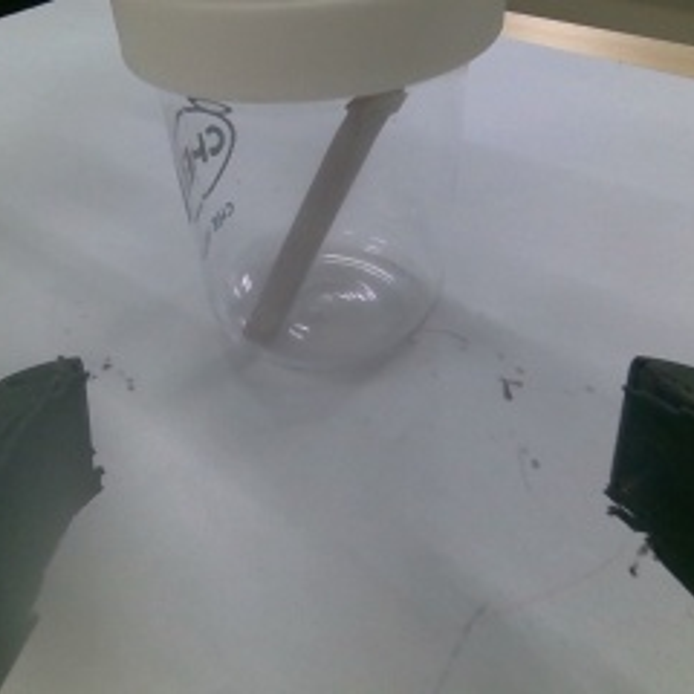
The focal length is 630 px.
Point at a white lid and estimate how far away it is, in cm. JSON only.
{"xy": [218, 50], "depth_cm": 10.7}
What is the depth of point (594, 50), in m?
0.388
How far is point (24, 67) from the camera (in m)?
0.386
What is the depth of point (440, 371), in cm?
17.9
